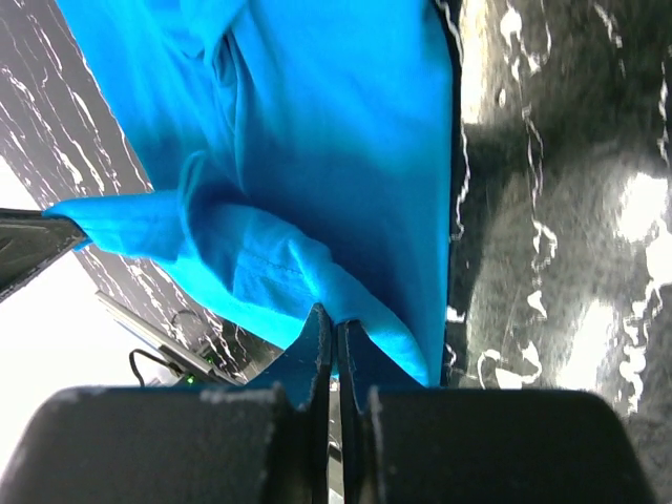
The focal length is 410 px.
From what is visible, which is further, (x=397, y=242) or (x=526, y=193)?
(x=397, y=242)

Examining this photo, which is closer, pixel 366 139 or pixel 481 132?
pixel 481 132

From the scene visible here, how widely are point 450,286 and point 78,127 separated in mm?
331

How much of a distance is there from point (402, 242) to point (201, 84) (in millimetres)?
125

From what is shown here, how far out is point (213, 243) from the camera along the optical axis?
199mm

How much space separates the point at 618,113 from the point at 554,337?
0.320 ft

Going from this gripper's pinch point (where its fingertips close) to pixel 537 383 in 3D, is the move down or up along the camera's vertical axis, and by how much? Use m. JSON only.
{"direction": "down", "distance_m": 0.042}

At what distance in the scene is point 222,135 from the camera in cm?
21.0

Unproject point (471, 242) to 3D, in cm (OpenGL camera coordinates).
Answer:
(5.5, 0.6, -17.0)

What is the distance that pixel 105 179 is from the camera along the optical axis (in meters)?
0.375

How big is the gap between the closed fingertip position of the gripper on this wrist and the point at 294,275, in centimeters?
3.6

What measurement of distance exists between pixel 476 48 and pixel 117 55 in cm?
19.9

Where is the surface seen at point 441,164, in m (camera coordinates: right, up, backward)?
(0.037, 0.034, -0.152)

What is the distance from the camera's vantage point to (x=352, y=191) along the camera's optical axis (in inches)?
7.13

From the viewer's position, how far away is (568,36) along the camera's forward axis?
10.8 cm

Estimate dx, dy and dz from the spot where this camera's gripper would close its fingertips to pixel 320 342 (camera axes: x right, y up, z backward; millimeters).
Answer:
(-3, -2, 47)

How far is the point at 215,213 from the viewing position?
0.204 metres

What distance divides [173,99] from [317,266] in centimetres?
13.4

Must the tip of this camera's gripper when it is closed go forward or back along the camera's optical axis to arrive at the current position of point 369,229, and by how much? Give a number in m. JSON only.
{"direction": "forward", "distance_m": 0.038}

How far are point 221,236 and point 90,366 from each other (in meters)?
0.798

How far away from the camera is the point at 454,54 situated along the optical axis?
0.129 m

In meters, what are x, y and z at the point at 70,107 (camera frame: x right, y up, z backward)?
(-0.215, 0.119, -0.325)

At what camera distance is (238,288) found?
0.195 metres

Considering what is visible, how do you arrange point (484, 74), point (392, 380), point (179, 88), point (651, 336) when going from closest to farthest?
point (392, 380)
point (484, 74)
point (651, 336)
point (179, 88)

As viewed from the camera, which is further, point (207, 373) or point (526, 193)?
point (207, 373)

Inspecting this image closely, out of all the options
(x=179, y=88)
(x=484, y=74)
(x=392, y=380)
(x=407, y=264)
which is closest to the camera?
(x=392, y=380)

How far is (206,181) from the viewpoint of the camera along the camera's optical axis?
0.690ft
